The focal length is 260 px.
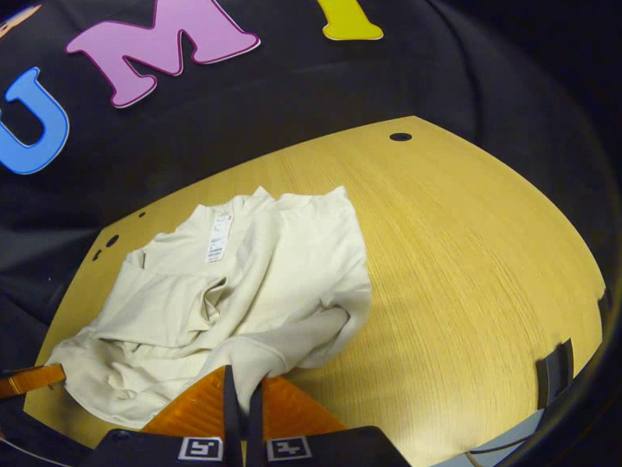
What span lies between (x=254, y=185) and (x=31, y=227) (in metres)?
0.787

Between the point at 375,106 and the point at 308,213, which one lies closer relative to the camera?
the point at 308,213

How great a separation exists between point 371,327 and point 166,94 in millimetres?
606

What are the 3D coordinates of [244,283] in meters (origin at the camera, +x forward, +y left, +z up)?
(0.288, 0.077, -0.067)

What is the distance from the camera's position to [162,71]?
1.209 feet

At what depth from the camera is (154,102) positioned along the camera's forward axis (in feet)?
1.379

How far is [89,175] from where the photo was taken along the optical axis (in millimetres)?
477

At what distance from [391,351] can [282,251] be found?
0.203 metres

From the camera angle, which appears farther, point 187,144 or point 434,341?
point 187,144

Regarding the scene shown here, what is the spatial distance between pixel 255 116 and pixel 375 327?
1.843ft

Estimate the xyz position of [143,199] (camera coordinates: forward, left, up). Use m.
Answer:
(0.622, 0.473, 0.127)

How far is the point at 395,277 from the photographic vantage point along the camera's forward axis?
0.286 metres

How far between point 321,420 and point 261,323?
0.668 ft

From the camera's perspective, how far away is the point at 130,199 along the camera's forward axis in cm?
60.2

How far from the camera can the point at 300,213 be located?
401 mm

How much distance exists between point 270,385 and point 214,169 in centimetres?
64.3

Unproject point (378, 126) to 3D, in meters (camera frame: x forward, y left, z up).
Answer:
(0.646, -0.207, 0.331)

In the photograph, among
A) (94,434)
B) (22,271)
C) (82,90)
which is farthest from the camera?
(22,271)

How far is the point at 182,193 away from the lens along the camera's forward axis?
0.629 metres

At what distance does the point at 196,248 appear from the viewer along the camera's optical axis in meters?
0.417

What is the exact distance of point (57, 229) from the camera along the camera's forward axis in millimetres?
537

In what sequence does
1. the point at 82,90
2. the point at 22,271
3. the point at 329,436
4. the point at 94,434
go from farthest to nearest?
the point at 22,271 → the point at 82,90 → the point at 94,434 → the point at 329,436

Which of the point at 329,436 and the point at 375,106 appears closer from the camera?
the point at 329,436
